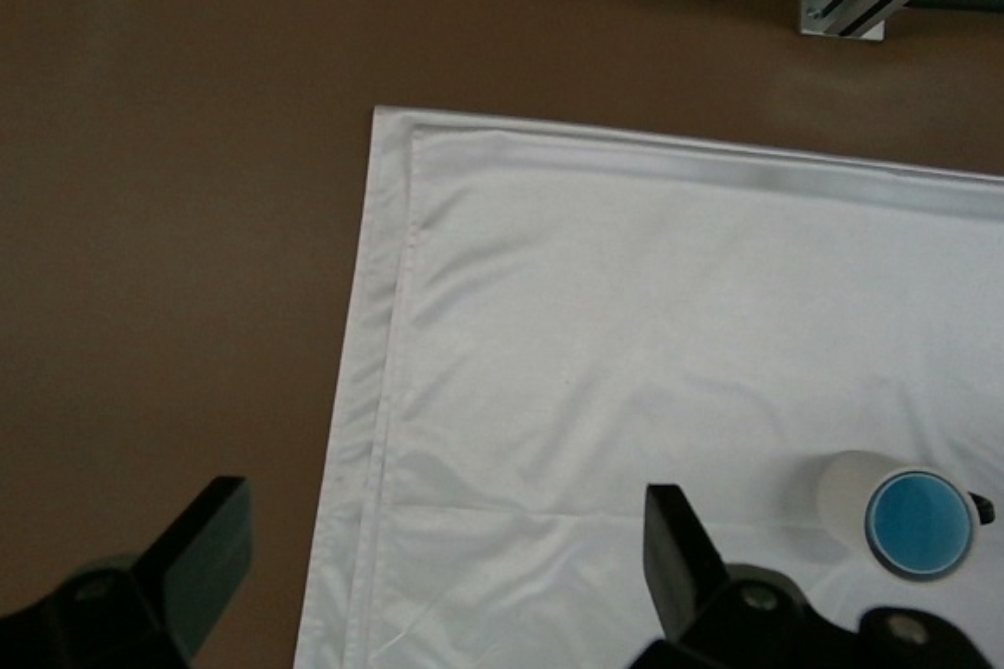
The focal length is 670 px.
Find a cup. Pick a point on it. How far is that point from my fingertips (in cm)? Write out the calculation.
Where the fingertips would meet: pixel (448, 514), depth ≈ 16.4 cm
Cup: pixel (895, 512), depth ≈ 53.9 cm
Forward = object depth - fingertip depth = 53.9 - 16.4 = 37.5 cm
Right of the fingertips ≈ 33.8 cm
Down from the fingertips ≈ 14.2 cm
Straight-line distance = √(forward² + right² + down²) = √(37.5² + 33.8² + 14.2²) = 52.4 cm
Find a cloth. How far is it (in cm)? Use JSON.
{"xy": [595, 312], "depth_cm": 62.8}
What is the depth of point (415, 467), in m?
0.617
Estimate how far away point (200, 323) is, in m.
0.635
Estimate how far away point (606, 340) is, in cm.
62.5
